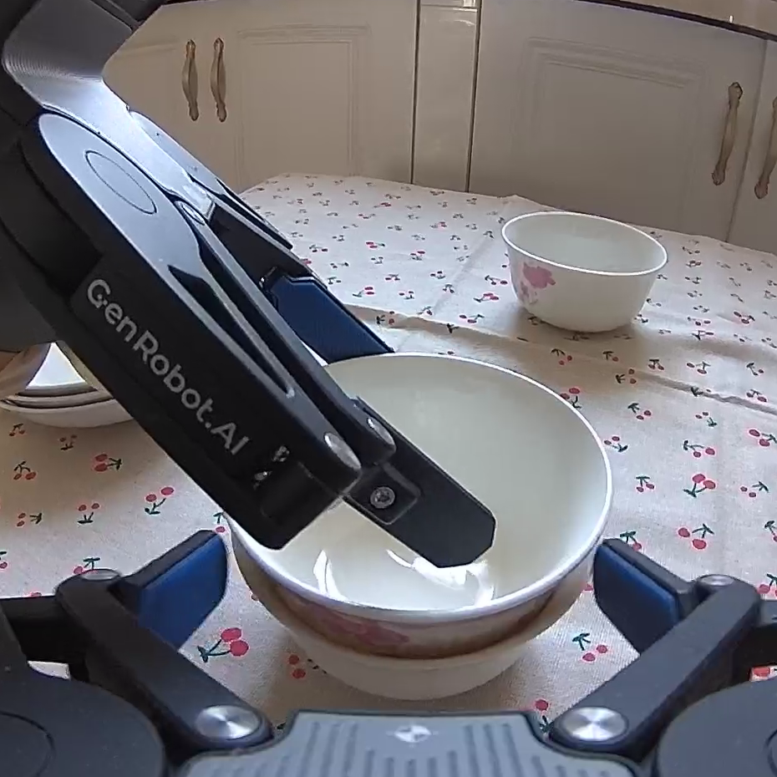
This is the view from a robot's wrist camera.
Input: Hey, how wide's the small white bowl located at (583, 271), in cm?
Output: about 9.0 cm
